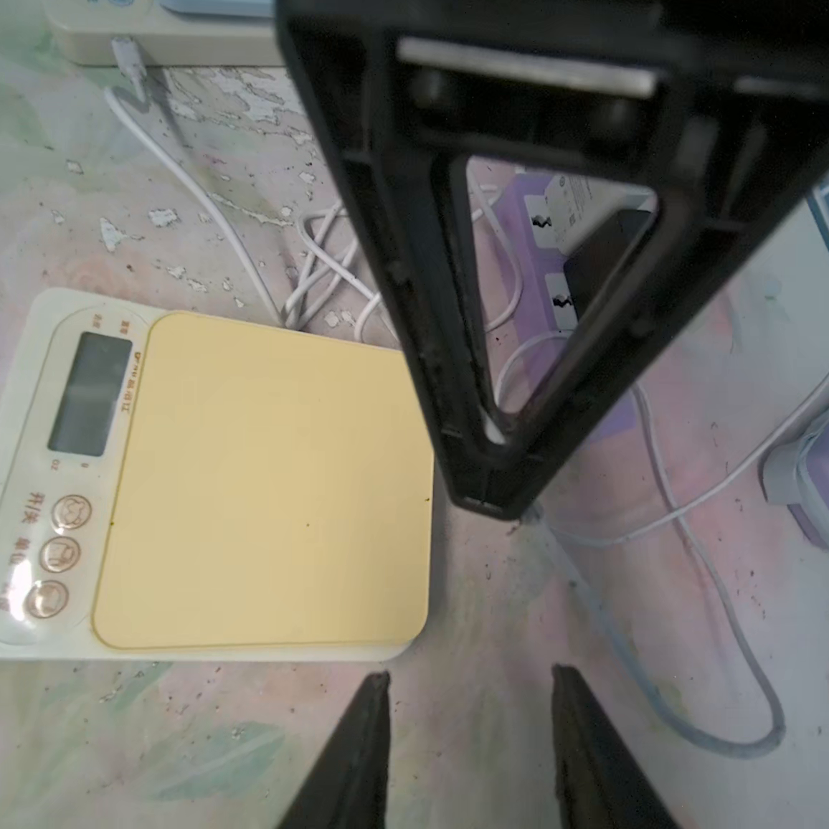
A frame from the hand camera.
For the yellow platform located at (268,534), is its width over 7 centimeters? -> Yes
